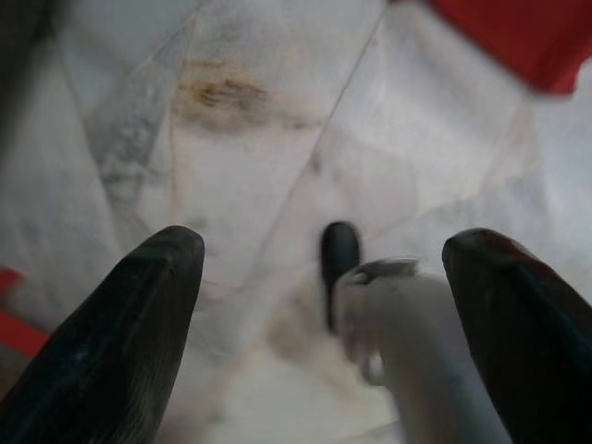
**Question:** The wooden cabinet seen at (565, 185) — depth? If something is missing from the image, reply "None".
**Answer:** None

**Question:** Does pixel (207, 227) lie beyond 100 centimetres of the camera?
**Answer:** Nope.

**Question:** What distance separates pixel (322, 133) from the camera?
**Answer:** 62 centimetres.

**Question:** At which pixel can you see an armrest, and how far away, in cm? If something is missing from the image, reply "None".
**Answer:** None

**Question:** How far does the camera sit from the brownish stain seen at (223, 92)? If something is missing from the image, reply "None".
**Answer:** 62 centimetres.

